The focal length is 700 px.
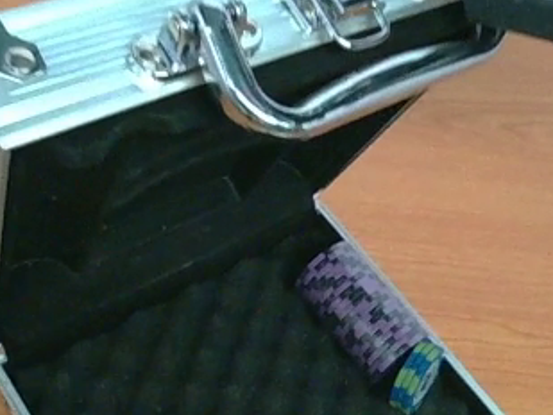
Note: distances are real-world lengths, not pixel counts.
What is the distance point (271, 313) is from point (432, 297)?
0.116 metres

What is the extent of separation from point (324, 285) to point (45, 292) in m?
0.144

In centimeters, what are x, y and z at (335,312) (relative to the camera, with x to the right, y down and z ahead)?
(3.2, 5.6, 37.1)

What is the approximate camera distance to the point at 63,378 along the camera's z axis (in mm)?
334

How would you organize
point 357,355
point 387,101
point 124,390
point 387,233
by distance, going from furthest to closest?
point 387,233, point 357,355, point 124,390, point 387,101

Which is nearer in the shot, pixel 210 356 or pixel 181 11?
pixel 181 11

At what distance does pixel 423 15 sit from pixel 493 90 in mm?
398

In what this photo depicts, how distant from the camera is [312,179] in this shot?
1.231 feet

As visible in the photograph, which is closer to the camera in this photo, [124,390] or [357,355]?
[124,390]

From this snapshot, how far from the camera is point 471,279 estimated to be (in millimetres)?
453

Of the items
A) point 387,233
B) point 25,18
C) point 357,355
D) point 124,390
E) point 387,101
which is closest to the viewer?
point 25,18

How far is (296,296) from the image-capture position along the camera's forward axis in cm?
38.8

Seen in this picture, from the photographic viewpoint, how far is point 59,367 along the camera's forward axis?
0.337m

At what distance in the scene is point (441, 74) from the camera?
20.0 centimetres

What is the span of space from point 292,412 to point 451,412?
0.088 m

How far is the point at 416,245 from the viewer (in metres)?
0.459

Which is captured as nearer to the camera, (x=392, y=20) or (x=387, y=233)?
(x=392, y=20)

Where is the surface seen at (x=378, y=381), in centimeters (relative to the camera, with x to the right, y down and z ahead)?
(5.4, 9.2, 36.3)

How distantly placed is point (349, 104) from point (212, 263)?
0.207m

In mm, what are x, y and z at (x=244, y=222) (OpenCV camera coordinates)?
(-17, 8, 368)

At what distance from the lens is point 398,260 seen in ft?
1.474

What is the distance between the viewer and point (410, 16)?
207 mm

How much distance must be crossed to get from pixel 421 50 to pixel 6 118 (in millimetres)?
114
